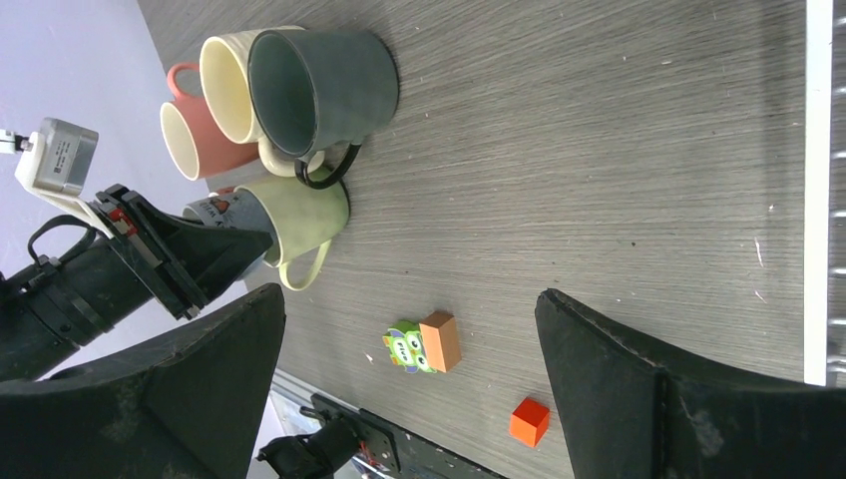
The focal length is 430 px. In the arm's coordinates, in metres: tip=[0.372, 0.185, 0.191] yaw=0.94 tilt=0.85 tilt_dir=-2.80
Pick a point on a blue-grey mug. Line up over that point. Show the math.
Blue-grey mug: at (321, 74)
Going straight down, the gripper lands at: (606, 186)
Error right in the picture ~ -0.170 m
Error up in the picture ~ 0.062 m
Picture right, in the arm's axes = (cos(yaw), sin(yaw)) = (cos(0.94), sin(0.94)) = (0.590, 0.808)
Picture up, in the arm's axes = (-sin(yaw), cos(yaw)) = (-0.808, 0.590)
Move = error right * picture right + error up * picture up = -0.170 * (0.590, 0.808) + 0.062 * (-0.808, 0.590) = (-0.150, -0.101) m
New position = tip + move = (0.372, 0.185) + (-0.150, -0.101) = (0.222, 0.084) m
Length of the move = sqrt((-0.150)**2 + (-0.101)**2) = 0.181 m
Lined up before moving (within 0.02 m)? 0.181 >= 0.02, so no
